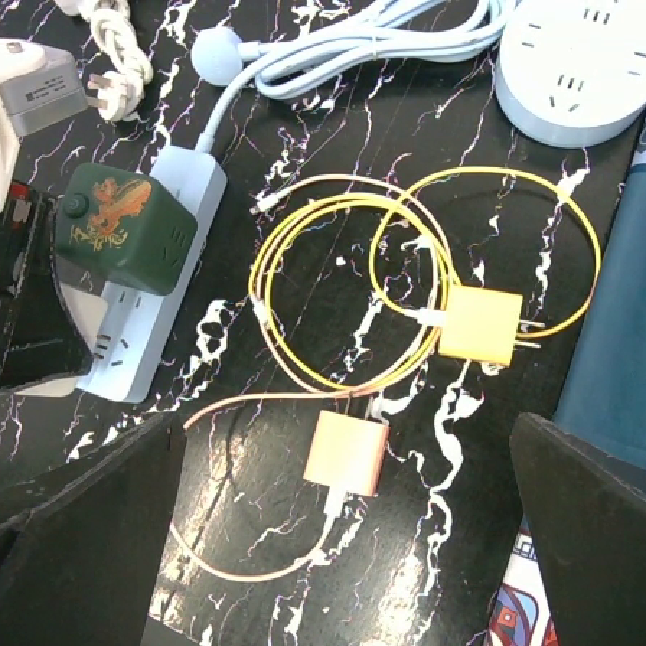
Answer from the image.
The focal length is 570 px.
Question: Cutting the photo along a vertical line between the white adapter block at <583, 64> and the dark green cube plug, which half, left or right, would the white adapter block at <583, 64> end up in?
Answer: right

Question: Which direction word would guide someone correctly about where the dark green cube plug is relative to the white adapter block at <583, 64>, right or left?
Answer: left

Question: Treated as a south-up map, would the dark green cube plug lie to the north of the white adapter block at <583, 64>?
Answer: yes

